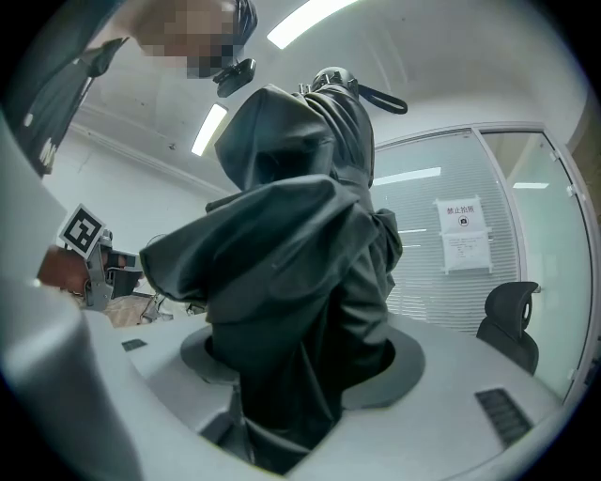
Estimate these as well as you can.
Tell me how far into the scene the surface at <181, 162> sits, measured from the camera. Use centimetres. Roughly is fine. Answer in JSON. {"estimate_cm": 221}
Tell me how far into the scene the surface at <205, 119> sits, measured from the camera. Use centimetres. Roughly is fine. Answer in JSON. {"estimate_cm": 128}
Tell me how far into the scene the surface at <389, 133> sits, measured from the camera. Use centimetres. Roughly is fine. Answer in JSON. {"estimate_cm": 103}
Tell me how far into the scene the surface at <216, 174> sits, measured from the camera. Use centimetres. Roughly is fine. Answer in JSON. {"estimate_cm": 267}
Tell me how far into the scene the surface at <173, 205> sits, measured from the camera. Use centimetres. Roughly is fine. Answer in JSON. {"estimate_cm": 245}
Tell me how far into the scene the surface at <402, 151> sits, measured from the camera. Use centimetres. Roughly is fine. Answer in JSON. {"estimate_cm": 94}
